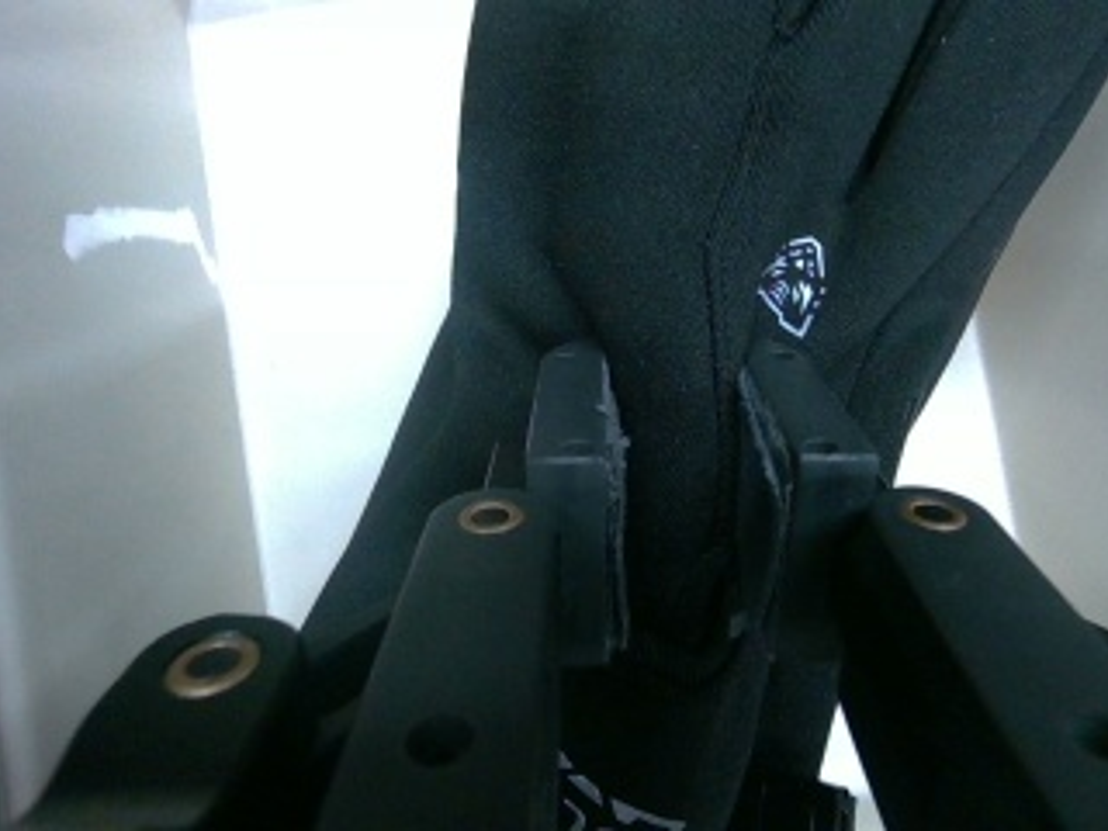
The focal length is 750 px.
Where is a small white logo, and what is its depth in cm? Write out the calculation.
Location: (791, 285)
Edges: (778, 316), (815, 241)
Size in the image = sqrt((815 - 778)^2 + (316 - 241)^2) = 84 px
True size ≈ 1.2 cm
Distance from the camera = focal length * true size / size in the image = 750 * 1.2 / 84 = 10.7 cm
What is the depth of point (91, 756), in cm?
5.1
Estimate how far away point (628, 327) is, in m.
0.102
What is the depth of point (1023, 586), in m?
0.064
